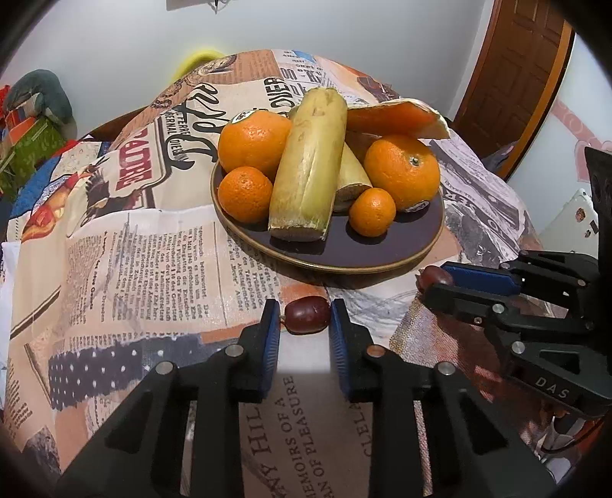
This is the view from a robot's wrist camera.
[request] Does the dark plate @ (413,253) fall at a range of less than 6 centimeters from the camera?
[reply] Nope.
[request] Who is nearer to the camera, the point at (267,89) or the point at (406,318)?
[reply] point at (406,318)
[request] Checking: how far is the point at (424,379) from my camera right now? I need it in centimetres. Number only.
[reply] 6
